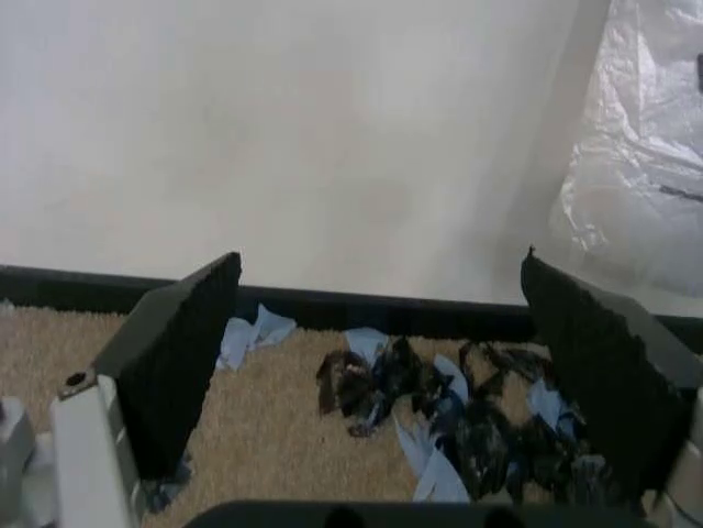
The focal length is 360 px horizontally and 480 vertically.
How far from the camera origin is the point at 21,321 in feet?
1.38

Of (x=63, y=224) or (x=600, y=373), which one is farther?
(x=63, y=224)

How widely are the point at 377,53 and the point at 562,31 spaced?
14.2cm

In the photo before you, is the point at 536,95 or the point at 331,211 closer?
the point at 536,95

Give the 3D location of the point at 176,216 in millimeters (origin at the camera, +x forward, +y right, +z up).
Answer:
(366, -180, 40)

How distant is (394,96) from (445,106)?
44mm

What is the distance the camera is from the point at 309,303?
0.43 m

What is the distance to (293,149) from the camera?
12.82 inches

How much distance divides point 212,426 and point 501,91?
0.38m

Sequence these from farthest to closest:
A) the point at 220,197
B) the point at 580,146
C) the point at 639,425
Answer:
the point at 220,197
the point at 580,146
the point at 639,425

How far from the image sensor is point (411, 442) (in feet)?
1.28

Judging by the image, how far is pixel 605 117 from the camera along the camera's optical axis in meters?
0.24

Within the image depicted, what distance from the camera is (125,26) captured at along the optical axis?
26.7cm

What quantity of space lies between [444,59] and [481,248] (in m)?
0.17

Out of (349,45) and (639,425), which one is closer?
(639,425)

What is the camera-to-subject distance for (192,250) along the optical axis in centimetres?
39.2

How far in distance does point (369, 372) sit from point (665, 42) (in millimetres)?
332

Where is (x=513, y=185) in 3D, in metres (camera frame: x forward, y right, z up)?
(0.349, 0.160, 0.061)

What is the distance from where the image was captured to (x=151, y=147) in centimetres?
32.3

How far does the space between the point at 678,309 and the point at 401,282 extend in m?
0.36

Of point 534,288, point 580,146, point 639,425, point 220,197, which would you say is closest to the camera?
point 639,425

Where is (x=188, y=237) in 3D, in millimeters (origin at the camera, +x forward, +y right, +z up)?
(381, -174, 25)

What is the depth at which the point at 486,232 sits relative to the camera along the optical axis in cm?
38.2
